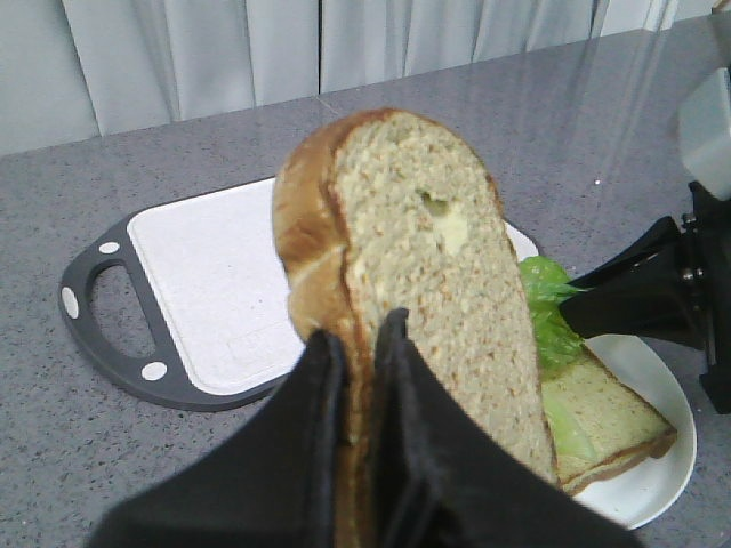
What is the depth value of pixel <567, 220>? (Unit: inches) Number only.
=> 20.8
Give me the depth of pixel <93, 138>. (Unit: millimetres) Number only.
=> 634
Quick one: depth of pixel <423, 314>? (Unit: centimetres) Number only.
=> 14.0
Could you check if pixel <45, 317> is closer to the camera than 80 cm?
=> Yes.
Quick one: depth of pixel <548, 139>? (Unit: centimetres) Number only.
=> 66.5
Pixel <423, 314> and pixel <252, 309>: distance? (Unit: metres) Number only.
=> 0.291
